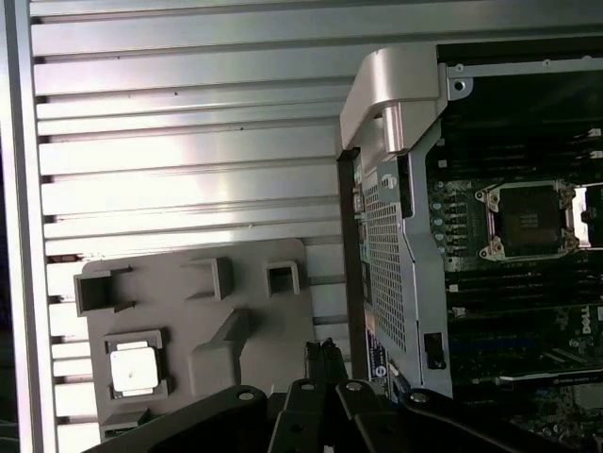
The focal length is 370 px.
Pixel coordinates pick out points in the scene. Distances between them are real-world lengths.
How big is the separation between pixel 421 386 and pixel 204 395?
0.126 m

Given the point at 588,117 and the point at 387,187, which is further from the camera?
the point at 588,117

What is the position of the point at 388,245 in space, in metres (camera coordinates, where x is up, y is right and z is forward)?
(-0.008, 0.060, 0.253)

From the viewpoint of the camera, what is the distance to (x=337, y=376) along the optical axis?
13.2cm

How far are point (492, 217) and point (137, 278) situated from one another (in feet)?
1.136

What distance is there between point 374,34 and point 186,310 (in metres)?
0.331

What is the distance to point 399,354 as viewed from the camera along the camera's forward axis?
0.796 feet

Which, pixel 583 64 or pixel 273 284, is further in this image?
pixel 273 284

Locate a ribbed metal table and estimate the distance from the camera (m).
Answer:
[187,142], 0.371 m

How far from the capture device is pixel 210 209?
37.0cm

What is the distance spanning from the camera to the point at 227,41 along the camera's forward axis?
14.65 inches

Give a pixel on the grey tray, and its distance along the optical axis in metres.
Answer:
(180, 306), 0.362 metres

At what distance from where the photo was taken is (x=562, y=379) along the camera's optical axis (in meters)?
0.286

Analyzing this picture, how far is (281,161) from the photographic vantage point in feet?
1.220

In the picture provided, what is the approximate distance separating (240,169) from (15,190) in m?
0.224

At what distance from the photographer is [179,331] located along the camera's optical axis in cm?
36.1

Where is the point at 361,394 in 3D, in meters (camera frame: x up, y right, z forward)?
(-0.048, 0.019, 0.112)

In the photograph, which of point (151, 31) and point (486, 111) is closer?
point (486, 111)

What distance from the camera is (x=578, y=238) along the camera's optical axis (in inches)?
13.71
